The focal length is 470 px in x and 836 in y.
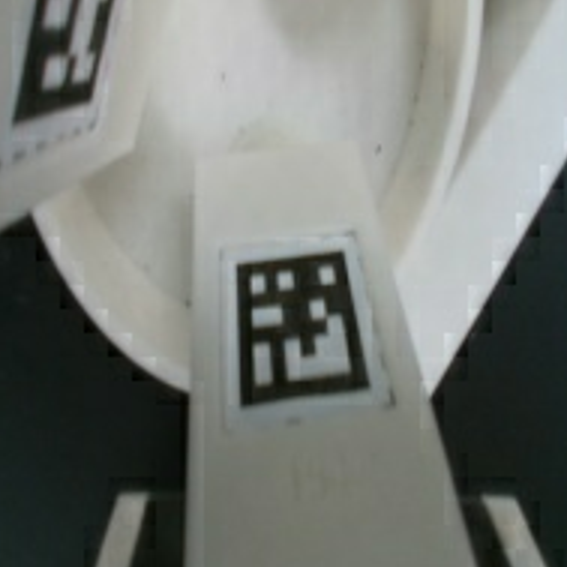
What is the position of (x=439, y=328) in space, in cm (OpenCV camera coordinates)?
(4.0, 0.6, 12.2)

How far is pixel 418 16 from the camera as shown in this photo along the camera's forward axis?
11.9 cm

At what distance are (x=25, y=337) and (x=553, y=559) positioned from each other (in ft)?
0.627

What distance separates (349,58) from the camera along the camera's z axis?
126 mm

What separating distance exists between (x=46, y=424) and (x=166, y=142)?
6.2cm

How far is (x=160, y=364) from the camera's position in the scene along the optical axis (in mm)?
116

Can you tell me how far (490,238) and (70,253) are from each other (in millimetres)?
101

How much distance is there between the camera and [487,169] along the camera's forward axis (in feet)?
0.378

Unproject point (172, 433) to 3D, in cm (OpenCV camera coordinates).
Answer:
(-3.5, 2.6, 14.8)

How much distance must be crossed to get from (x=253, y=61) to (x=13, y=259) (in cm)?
7.3

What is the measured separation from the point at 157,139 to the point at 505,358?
120 mm

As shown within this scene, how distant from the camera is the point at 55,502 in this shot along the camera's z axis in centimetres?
14.7

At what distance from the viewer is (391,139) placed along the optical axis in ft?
0.415

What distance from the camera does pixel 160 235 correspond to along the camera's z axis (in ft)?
0.419

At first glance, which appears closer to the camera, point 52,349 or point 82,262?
point 82,262

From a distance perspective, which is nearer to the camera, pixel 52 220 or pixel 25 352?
pixel 52 220

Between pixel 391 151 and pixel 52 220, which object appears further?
pixel 391 151

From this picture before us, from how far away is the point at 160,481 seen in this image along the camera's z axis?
151 mm

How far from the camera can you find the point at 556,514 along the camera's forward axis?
7.07 inches

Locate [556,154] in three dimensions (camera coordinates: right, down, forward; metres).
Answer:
(0.067, -0.018, 0.117)

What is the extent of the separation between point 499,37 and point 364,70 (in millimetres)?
34
